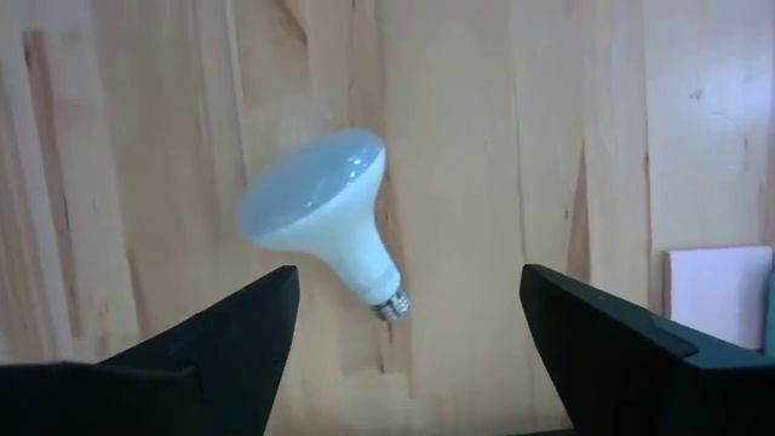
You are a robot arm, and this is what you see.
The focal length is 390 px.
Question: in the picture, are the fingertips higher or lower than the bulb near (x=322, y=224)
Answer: lower

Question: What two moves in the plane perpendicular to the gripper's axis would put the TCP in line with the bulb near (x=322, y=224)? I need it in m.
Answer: left 0.044 metres; down 0.020 metres

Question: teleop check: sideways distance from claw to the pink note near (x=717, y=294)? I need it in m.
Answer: right 0.229 metres

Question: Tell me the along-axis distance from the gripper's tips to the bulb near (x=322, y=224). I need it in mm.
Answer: 96 millimetres

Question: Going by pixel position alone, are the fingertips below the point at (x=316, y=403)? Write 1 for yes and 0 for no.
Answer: 0

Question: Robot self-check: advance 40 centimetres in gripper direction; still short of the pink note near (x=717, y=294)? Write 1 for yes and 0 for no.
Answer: 0

